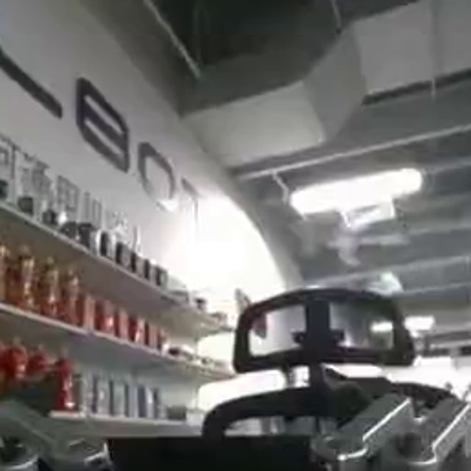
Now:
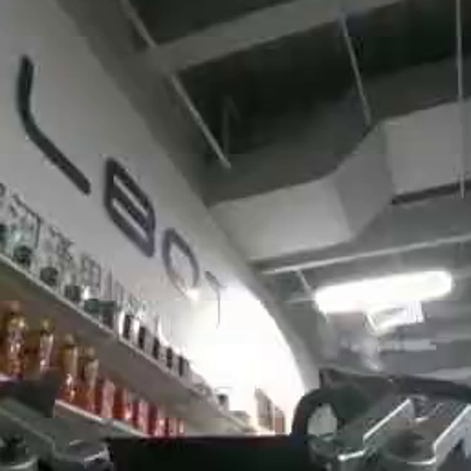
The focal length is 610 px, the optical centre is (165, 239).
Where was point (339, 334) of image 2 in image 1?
[317, 233]
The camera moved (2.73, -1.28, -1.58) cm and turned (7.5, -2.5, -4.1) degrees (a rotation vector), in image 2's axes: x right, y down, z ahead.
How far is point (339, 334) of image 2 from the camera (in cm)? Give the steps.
Same point in image 1: (317, 233)
Lens distortion: small
With the camera's turn undone = (317, 233) rotated by (-7.5, 2.5, 4.1) degrees = (344, 326)
Disparity in y = 326 - 334 = -8 px, too small to triangulate
Depth ≈ 616.7 cm
